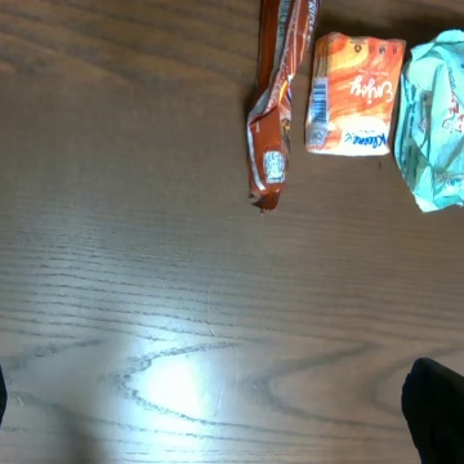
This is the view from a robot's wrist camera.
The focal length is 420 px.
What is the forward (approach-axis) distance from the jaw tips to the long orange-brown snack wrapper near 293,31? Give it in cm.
19.9 cm
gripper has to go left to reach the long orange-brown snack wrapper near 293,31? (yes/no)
No
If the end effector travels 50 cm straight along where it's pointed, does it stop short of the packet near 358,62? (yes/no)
No
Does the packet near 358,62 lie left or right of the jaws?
Right
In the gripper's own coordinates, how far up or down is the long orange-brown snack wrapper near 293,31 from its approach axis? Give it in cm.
7.1 cm up
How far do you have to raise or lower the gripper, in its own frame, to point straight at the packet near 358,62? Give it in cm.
5.4 cm up
